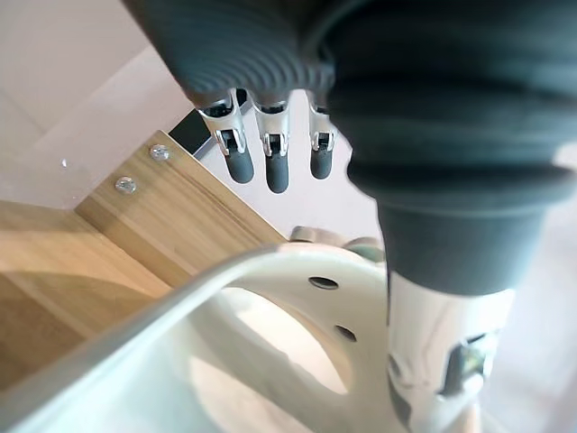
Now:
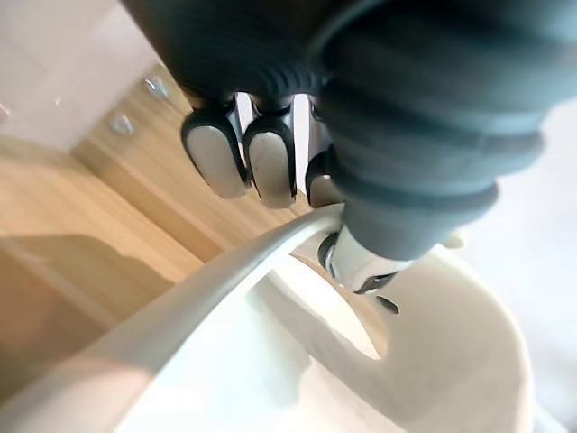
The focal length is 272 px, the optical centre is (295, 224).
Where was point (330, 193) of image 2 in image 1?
moved
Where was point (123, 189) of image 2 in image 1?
[125, 244]
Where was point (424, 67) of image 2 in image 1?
on the gripper
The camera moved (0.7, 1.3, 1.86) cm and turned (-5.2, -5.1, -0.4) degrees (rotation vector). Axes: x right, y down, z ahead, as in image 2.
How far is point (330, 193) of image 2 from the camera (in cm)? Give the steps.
Same point in image 1: it moved, so can't triangulate
Depth ≈ 9.0 cm
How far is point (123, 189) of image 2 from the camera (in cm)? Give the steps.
Same point in image 1: (125, 244)
Lens distortion: small
Corrected for the turn = (125, 244) rotated by (5.2, 5.1, 0.4) degrees = (157, 218)
Parallax in x = 157 − 123 = 34 px
Pixels from centre = 157 − 295 = -138 px
Depth = (focal length × move right − pixels from centre × move ahead) ÷ parallax = (272 × 0.7 − (-138) × 1.86) ÷ 34 = (190.4 − (-256.68)) ÷ 34 = 447.08 ÷ 34 = 13.1 cm
